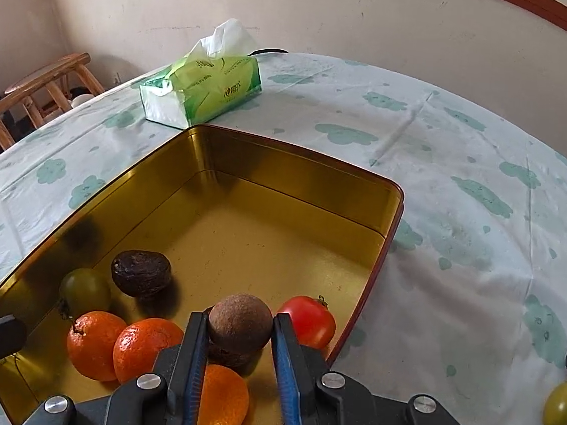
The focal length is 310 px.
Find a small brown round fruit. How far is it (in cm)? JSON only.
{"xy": [241, 322], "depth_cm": 10.2}
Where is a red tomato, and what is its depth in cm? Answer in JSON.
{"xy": [314, 322], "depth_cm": 14.4}
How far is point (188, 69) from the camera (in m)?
0.32
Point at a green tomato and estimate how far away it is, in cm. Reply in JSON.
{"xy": [85, 291], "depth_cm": 16.7}
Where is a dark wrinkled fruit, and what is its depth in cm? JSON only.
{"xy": [140, 273], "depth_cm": 17.6}
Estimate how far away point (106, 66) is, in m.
1.72
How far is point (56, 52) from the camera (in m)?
1.93
